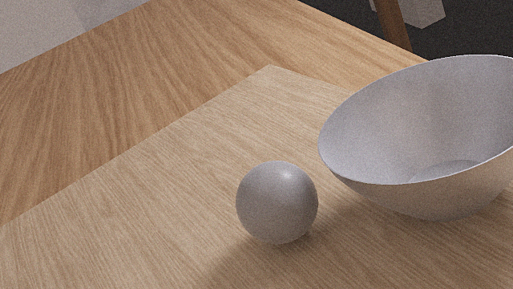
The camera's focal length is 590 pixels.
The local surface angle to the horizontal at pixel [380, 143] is 54 degrees.
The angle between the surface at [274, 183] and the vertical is 55 degrees.
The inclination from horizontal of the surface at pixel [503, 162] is 72 degrees.
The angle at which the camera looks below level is 27 degrees.
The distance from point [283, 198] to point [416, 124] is 11.5cm.
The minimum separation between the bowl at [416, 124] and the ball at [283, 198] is 2.2cm.
